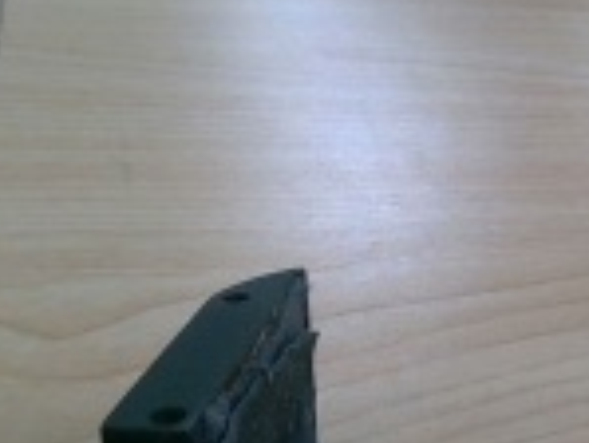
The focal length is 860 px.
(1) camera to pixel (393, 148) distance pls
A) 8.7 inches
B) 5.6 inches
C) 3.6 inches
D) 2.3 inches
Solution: A
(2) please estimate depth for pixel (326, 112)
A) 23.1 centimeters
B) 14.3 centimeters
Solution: A
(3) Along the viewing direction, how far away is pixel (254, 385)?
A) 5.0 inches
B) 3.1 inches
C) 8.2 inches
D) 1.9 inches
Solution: B
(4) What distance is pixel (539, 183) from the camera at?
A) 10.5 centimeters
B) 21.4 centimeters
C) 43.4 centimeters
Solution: B
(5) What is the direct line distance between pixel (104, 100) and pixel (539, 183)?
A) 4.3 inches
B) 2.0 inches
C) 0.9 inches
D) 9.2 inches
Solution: A
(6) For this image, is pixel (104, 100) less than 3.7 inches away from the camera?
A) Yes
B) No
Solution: B
